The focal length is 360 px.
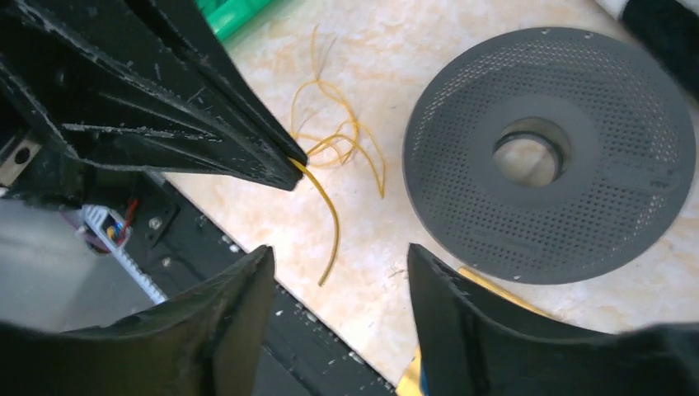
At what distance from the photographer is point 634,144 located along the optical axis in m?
0.247

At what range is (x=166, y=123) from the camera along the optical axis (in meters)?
0.119

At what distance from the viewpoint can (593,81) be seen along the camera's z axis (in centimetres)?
26.0

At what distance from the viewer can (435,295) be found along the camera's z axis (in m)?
0.099

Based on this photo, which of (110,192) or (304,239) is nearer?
(304,239)

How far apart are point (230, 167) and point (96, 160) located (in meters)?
0.047

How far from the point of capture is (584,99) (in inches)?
10.25

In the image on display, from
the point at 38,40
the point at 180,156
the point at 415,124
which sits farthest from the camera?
the point at 415,124

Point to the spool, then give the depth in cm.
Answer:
(548,157), 32.5 cm

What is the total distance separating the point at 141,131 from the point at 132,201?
0.422 m

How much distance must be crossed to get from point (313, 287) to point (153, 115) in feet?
0.980

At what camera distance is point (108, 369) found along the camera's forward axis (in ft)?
0.154

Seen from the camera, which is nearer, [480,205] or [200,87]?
[200,87]

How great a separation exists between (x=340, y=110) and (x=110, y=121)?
0.999 ft

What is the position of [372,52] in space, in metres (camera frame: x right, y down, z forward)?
(0.026, -0.165, 0.396)

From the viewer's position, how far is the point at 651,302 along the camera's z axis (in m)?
0.287

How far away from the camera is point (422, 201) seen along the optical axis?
0.293 m

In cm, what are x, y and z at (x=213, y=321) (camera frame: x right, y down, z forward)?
(-2.9, 2.6, 7.6)
